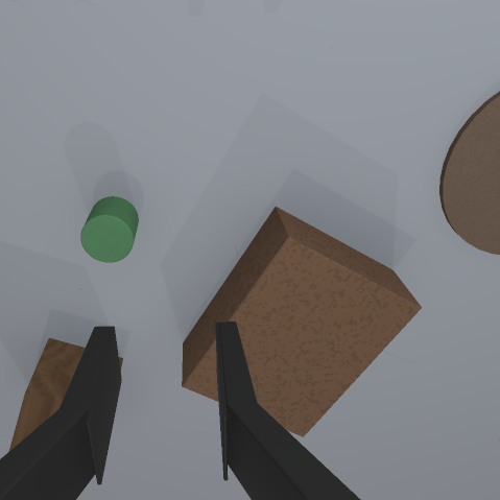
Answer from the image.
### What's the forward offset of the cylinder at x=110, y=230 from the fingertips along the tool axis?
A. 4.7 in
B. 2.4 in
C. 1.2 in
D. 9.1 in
A

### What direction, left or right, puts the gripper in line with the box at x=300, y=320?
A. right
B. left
A

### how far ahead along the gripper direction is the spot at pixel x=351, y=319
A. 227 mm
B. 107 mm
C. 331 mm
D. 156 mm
B

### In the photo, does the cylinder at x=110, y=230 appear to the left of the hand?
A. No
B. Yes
B

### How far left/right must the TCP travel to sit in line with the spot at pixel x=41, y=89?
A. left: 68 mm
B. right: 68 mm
A

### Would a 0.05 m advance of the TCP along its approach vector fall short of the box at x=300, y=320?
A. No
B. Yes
B

